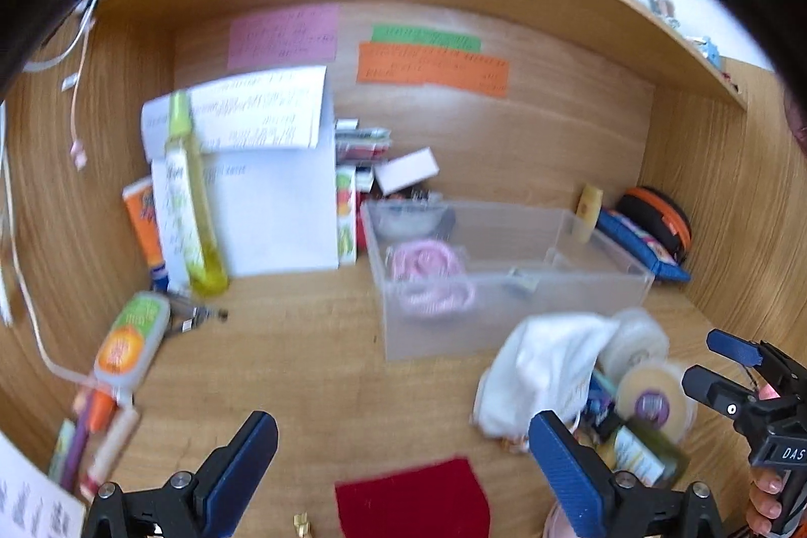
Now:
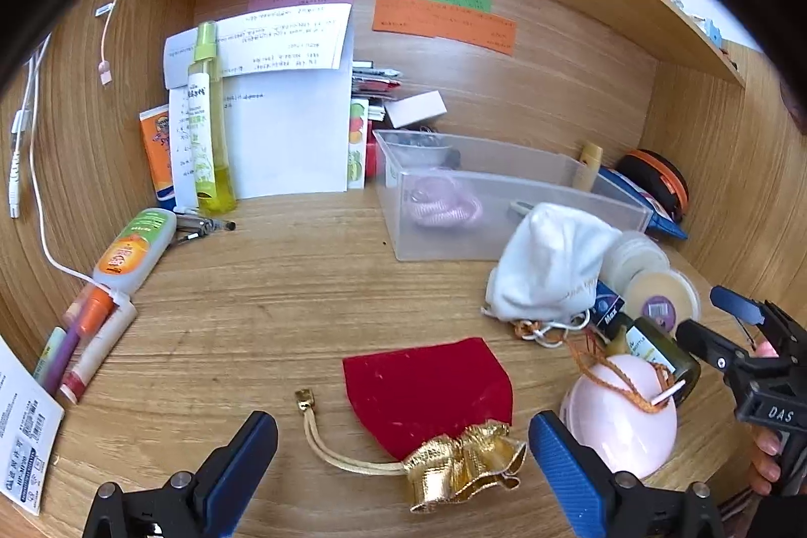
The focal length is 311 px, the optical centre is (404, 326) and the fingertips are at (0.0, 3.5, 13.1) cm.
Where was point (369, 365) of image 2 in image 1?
[359, 492]
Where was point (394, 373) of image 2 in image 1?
[381, 501]
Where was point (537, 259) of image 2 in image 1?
[523, 386]
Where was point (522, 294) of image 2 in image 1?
[508, 415]
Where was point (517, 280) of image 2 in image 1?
[503, 401]
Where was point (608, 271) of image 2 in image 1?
[604, 356]
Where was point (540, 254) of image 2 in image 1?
[526, 384]
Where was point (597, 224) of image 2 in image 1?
[590, 326]
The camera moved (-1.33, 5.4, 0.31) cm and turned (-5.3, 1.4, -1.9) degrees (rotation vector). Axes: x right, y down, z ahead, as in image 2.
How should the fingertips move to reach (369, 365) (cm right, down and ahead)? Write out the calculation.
Match in image 1: (359, 492)
Lens distortion: too large to triangulate
Depth ≈ 15.1 cm
Right of the camera = (x - centre x) × depth / focal length = (369 - 404) × 15.1 / 311 = -1.7 cm
Down from the camera = (y - centre y) × depth / focal length = (365 - 326) × 15.1 / 311 = 1.9 cm
From the fingertips = (right, down, depth) - fingertips = (-1.7, 1.9, 15.1) - (0.0, 3.5, 13.1) = (-1.7, -1.6, 2.0) cm
Would the fingertips close on that exact spot? no
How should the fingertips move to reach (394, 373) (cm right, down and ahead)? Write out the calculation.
Match in image 1: (381, 501)
Lens distortion: too large to triangulate
Depth ≈ 14.7 cm
Right of the camera = (x - centre x) × depth / focal length = (394 - 404) × 14.7 / 311 = -0.5 cm
Down from the camera = (y - centre y) × depth / focal length = (373 - 326) × 14.7 / 311 = 2.2 cm
From the fingertips = (right, down, depth) - fingertips = (-0.5, 2.2, 14.7) - (0.0, 3.5, 13.1) = (-0.5, -1.3, 1.6) cm
Would the fingertips close on that exact spot? no
